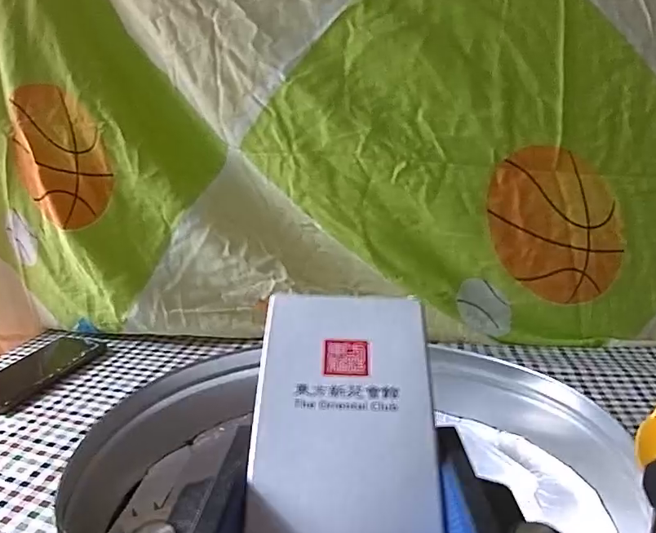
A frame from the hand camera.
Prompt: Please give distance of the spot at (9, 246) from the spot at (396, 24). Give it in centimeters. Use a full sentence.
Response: The estimated distance from the spot at (396, 24) to the spot at (9, 246) is 48.8 cm.

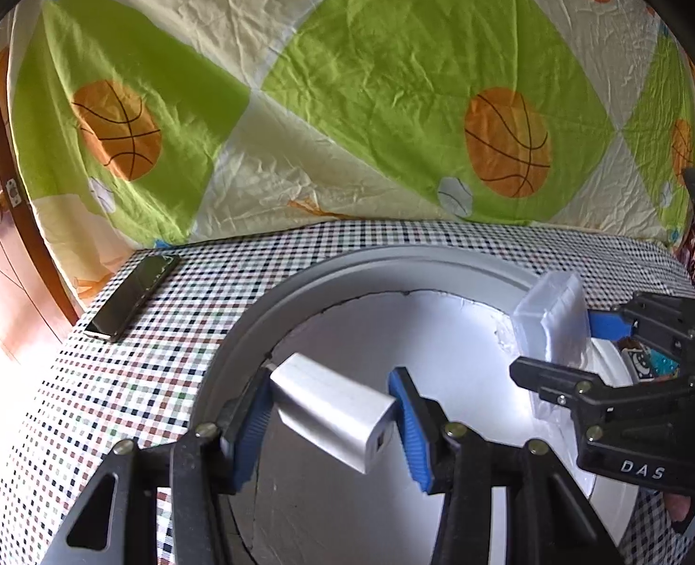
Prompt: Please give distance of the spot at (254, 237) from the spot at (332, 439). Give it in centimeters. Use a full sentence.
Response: The estimated distance from the spot at (332, 439) to the spot at (254, 237) is 34.3 cm.

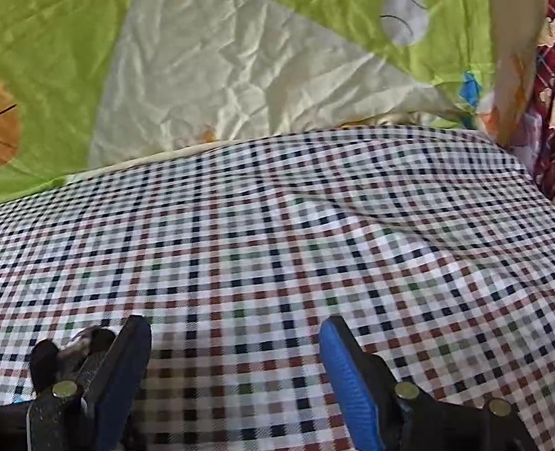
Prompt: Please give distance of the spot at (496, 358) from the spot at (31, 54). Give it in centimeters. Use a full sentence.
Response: The estimated distance from the spot at (31, 54) to the spot at (496, 358) is 42.5 cm.

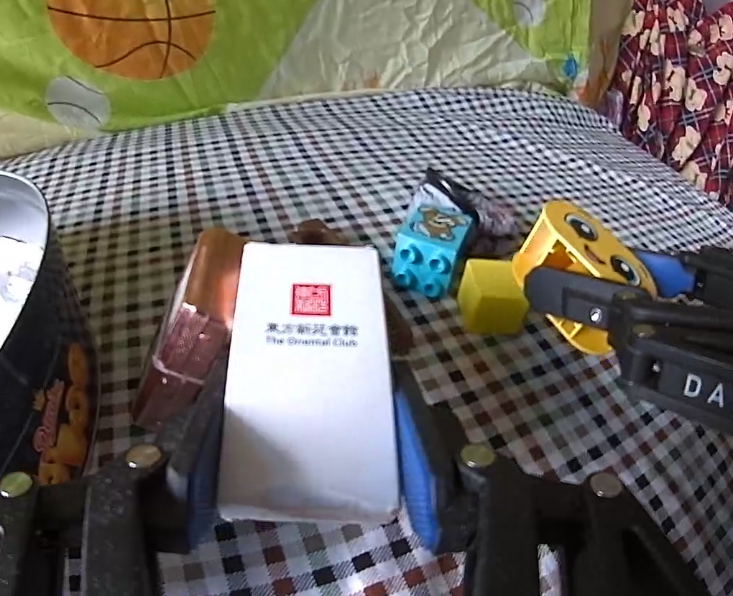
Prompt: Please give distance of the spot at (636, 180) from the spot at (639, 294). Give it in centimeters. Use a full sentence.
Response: The estimated distance from the spot at (639, 294) to the spot at (636, 180) is 34.4 cm.

